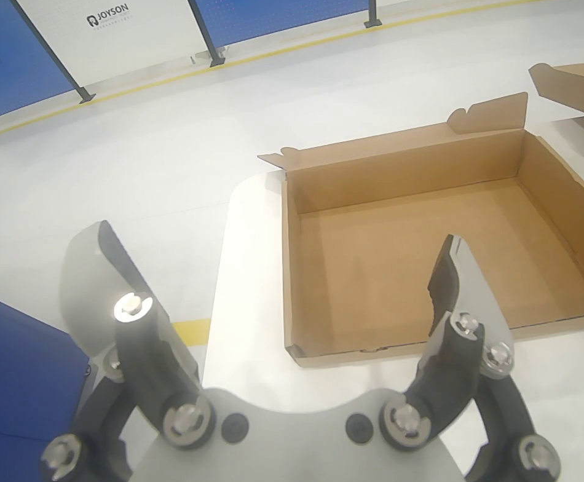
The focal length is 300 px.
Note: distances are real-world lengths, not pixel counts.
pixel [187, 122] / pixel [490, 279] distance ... 2.276 m
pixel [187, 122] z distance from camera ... 2.137 m
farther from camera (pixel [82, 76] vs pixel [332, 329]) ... Pixel [82, 76]
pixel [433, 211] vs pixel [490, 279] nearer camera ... Pixel [490, 279]
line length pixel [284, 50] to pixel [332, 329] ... 2.865 m
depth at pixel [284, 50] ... 2.535 m
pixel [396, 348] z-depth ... 0.244 m
